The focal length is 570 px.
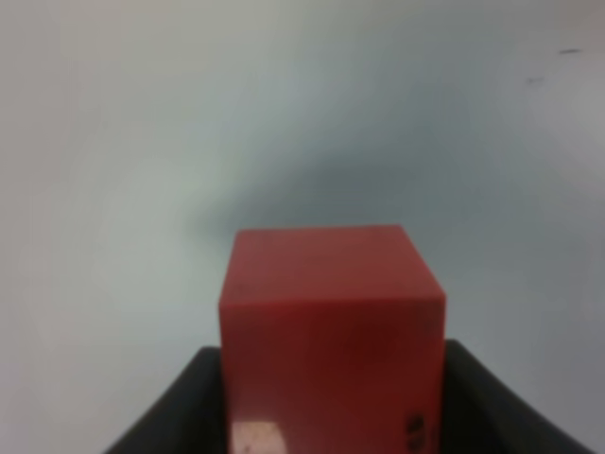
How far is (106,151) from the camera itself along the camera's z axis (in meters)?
0.209

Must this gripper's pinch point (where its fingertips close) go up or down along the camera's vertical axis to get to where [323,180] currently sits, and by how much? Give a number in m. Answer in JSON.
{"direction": "up", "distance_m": 0.047}

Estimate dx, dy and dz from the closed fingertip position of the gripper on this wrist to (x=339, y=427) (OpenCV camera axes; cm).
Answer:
(0.4, 0.8, -1.2)

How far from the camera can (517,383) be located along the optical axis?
0.314 ft

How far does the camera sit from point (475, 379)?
0.346 ft

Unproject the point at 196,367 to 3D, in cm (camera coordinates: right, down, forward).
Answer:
(-2.1, 2.7, 11.1)

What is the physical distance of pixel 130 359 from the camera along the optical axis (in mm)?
222

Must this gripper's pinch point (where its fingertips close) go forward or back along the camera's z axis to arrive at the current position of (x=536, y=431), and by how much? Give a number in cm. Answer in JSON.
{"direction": "back", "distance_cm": 3.4}

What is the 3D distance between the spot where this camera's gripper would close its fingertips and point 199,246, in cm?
10.6

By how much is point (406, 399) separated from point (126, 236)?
138 mm

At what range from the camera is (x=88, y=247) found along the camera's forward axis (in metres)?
0.215

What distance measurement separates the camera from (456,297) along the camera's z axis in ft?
0.724

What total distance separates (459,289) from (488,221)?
28 millimetres

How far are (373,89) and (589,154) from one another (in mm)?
83

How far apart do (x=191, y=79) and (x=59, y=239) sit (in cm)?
7.7

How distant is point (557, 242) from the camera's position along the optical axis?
8.60 inches

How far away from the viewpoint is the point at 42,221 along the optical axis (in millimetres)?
213

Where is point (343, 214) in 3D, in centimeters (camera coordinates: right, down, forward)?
(1.5, -0.5, 21.5)

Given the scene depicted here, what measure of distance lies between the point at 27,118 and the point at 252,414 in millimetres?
153

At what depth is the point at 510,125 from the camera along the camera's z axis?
0.211 metres

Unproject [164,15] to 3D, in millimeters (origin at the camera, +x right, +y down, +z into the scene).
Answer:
(-49, -74, 202)

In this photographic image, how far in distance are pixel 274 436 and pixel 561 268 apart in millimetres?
154
